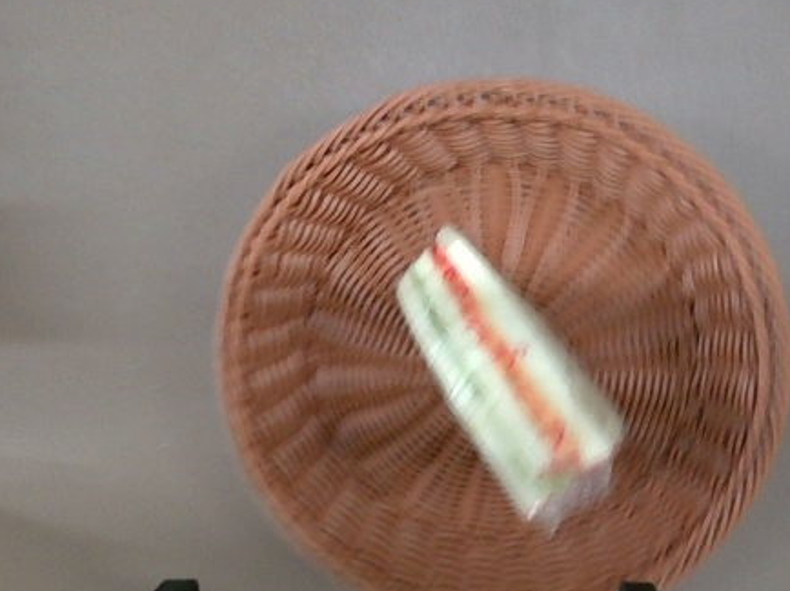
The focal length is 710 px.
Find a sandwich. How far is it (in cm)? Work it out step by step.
Location: (508, 377)
Edges: (451, 411), (558, 341)
Size in pixels = sqrt((558 - 451)^2 + (411 - 341)^2) = 128 px
Physical size: about 5.9 cm
Distance = focal length * physical size / size in pixels = 710 * 5.9 / 128 = 32.7 cm
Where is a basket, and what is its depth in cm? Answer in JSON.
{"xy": [319, 468], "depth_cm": 41.7}
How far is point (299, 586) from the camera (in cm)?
46.7
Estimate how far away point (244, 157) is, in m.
0.398
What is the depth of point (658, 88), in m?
0.365
